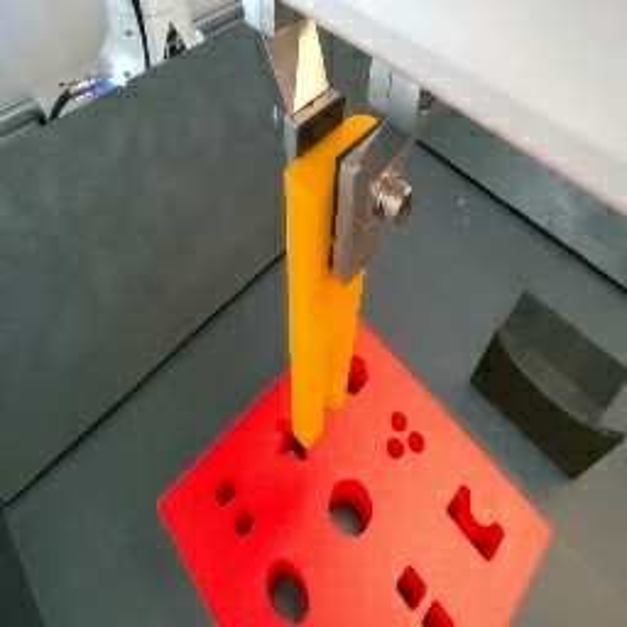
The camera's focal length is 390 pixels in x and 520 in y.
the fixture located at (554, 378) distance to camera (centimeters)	42.2
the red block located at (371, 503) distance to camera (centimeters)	31.8
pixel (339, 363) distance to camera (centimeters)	20.7
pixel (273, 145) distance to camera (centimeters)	48.0
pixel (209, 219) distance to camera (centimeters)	44.2
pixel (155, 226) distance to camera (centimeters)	40.9
